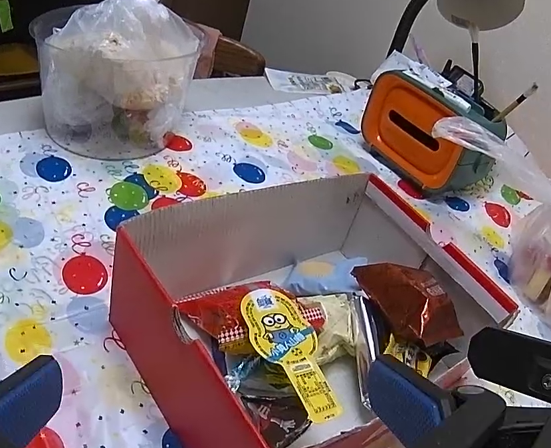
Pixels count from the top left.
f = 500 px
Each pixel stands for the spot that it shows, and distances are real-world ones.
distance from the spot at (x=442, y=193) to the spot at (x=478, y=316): 354 millimetres
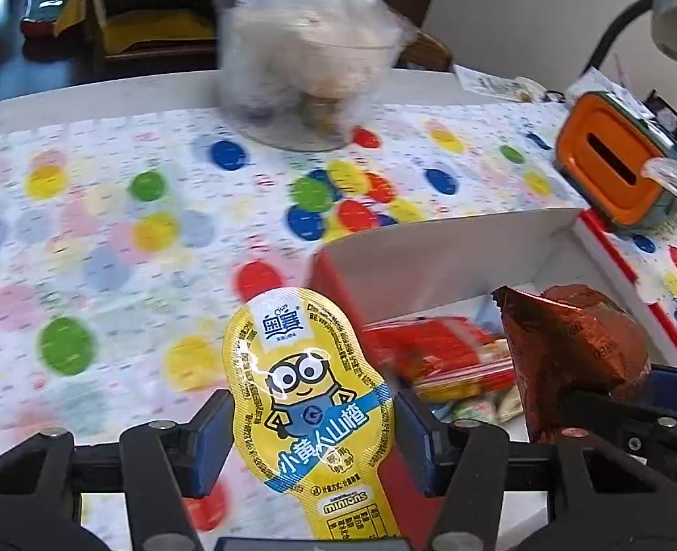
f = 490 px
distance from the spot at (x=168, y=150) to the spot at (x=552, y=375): 452 millimetres
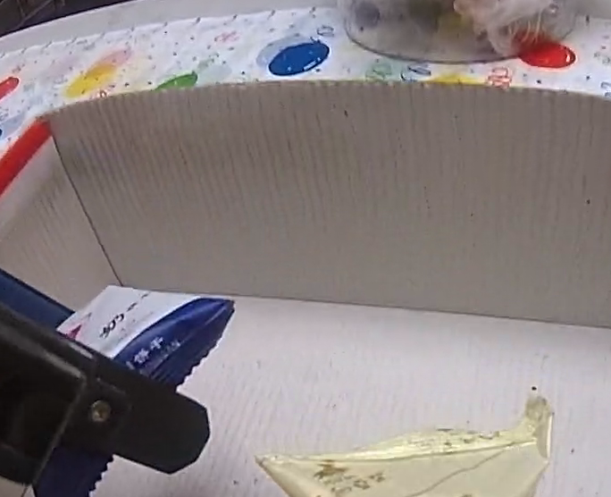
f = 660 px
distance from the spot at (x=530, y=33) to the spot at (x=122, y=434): 415 millimetres
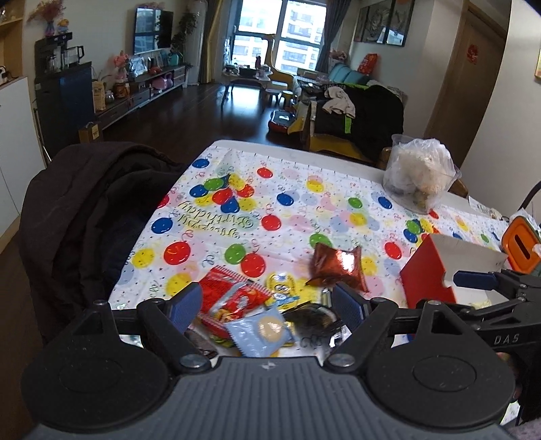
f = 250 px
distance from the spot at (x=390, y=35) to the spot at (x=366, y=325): 3269 millimetres
